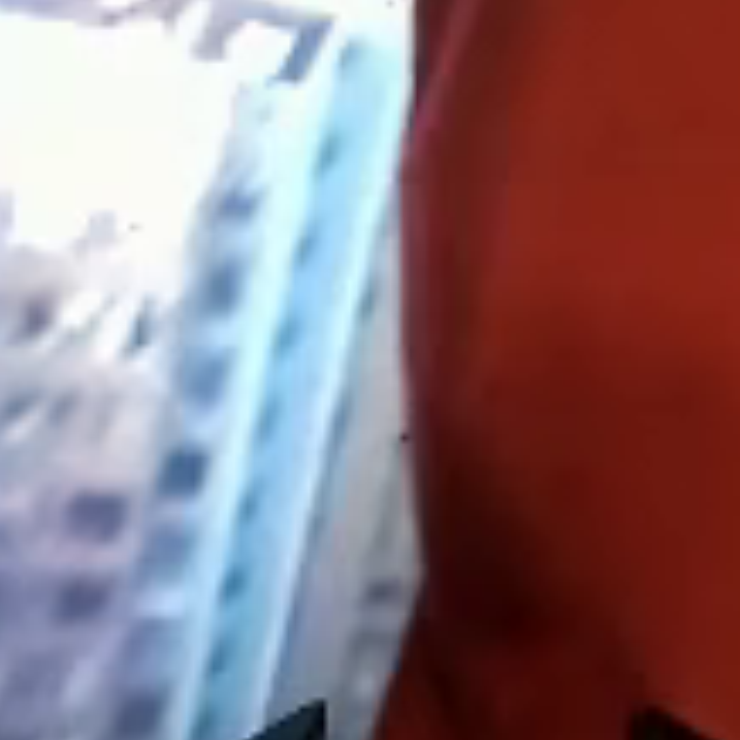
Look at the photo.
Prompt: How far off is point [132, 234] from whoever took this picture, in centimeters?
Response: Close to 20.3cm.

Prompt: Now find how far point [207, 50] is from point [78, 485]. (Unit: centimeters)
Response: They're about 5.9cm apart.

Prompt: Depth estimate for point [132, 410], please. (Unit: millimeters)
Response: The camera is 213mm from point [132, 410].

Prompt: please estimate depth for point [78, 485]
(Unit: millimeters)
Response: About 214mm from the camera.

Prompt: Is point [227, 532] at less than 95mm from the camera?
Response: no

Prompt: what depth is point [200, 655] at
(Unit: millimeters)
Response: Its depth is about 234mm.

